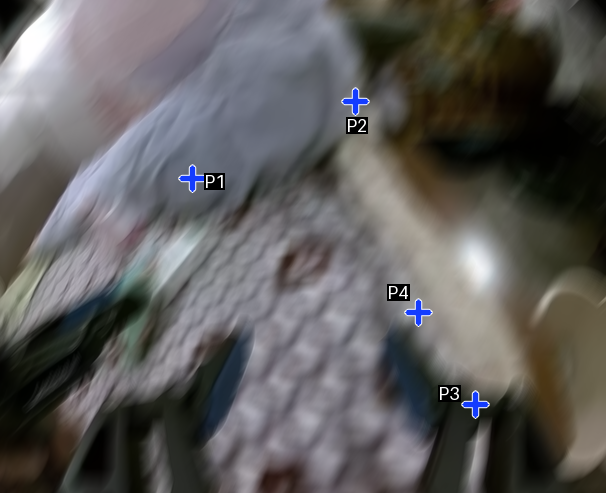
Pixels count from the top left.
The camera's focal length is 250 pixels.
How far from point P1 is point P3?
395 mm
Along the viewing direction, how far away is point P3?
55 mm
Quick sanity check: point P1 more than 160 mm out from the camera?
yes
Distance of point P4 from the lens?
141 mm
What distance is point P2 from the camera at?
274 mm
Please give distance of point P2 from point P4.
261 mm
